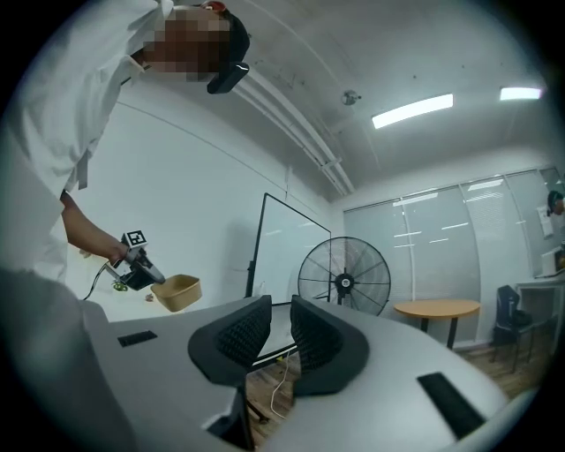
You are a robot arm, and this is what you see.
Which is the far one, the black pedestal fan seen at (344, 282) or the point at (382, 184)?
point at (382, 184)
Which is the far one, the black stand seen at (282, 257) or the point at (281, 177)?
point at (281, 177)
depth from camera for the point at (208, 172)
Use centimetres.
105.3
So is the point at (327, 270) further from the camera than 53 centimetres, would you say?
yes
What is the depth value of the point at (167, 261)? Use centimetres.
74.3
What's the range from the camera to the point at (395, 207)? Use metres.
1.891
